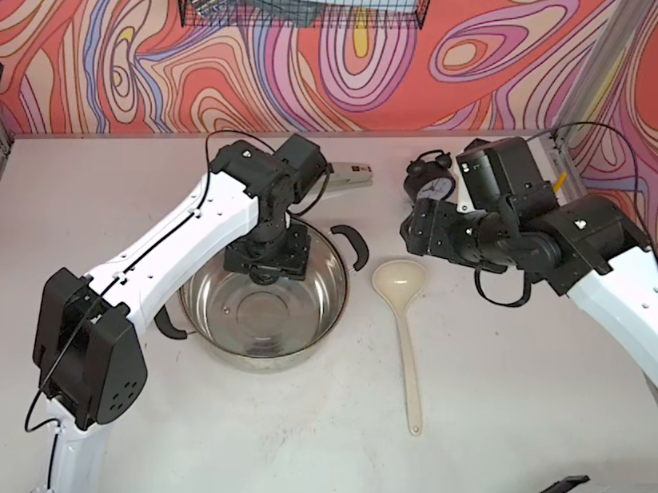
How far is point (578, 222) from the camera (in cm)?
49.7
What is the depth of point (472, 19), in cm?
107.0
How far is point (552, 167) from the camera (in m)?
1.198
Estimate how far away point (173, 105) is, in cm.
120.6
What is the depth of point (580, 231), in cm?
49.4
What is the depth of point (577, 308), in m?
0.502
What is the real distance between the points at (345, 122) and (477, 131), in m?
0.293
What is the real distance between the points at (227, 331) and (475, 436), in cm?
40.1
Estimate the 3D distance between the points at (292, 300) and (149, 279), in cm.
50.4
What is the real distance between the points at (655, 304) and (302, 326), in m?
0.572
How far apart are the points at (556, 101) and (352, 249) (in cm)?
62.4
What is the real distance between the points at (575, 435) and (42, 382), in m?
0.758
